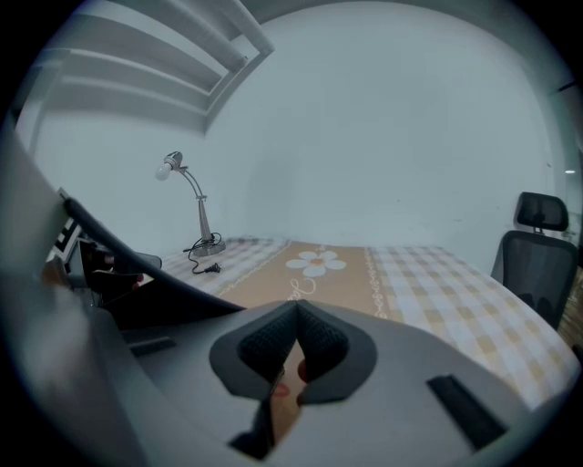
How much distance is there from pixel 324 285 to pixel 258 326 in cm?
24.7

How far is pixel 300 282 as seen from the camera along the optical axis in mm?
306

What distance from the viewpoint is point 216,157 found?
688 millimetres

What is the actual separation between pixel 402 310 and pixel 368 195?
408mm

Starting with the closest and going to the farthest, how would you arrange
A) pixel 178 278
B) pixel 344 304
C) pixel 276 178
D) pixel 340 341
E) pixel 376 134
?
pixel 340 341, pixel 344 304, pixel 178 278, pixel 376 134, pixel 276 178

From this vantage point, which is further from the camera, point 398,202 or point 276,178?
point 276,178

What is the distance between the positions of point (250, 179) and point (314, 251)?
0.47 m

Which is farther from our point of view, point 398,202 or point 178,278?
point 398,202

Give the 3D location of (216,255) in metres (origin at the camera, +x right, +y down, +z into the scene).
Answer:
(-0.323, 0.097, 0.510)

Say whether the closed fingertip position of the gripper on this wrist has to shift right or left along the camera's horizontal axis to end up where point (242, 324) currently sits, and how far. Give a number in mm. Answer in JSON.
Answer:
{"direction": "left", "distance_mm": 20}

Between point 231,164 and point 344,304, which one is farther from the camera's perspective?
point 231,164

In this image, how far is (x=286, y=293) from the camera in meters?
0.27

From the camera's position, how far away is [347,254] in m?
0.44

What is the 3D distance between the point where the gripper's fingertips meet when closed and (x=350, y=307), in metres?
0.16

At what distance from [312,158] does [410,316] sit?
57.0 centimetres

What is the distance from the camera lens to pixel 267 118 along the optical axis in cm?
53.6

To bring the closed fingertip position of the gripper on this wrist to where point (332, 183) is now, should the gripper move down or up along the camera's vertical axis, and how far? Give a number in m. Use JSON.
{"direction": "up", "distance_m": 0.241}

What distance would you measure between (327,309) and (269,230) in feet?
1.94

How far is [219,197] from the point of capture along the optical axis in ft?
2.40

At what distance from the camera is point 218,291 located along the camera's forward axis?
0.28 m

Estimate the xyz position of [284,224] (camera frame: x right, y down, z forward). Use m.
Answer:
(-0.049, -0.033, 0.618)

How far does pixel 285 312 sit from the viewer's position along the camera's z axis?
3.37 inches

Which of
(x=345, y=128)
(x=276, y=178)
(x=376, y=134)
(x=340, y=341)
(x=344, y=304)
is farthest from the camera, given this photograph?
(x=276, y=178)

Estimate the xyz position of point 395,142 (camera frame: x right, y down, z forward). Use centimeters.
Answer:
(37.3, -33.2, 38.8)

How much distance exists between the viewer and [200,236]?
2.424ft

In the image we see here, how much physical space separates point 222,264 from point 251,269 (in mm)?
122

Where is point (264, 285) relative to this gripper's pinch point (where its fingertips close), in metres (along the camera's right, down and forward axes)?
(-0.065, 0.071, 0.197)
